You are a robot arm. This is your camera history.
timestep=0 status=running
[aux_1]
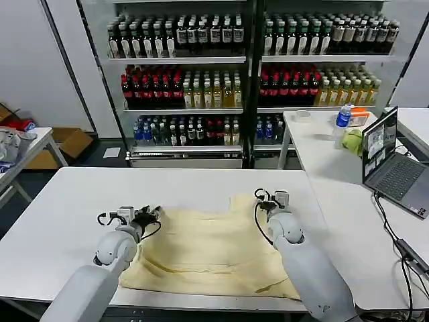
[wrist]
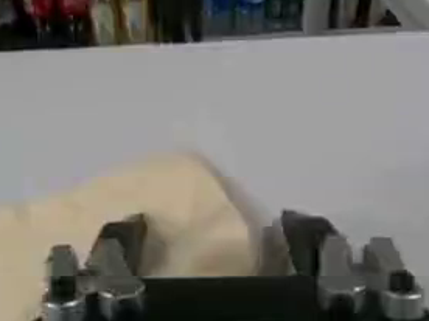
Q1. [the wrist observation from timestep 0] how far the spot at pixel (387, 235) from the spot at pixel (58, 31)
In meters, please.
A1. 1.039m

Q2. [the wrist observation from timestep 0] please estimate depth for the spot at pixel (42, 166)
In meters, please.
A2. 0.264m

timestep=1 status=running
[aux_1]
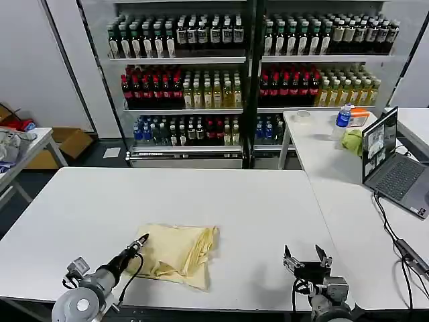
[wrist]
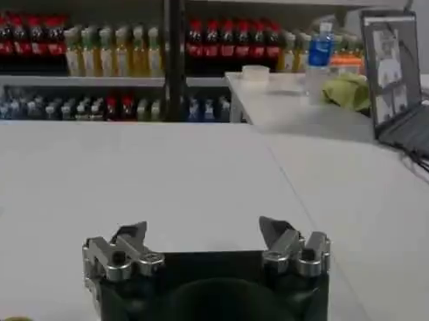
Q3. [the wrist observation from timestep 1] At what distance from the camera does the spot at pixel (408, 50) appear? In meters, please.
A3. 0.748m

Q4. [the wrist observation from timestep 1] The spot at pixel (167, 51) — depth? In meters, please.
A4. 1.194m

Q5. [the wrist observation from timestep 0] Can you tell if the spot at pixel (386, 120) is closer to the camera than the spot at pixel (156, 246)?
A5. no

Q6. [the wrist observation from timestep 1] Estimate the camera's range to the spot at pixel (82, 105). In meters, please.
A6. 1.400m

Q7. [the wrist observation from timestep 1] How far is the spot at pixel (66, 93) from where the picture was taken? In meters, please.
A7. 1.506m

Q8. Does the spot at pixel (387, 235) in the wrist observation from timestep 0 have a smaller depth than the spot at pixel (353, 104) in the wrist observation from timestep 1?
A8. yes

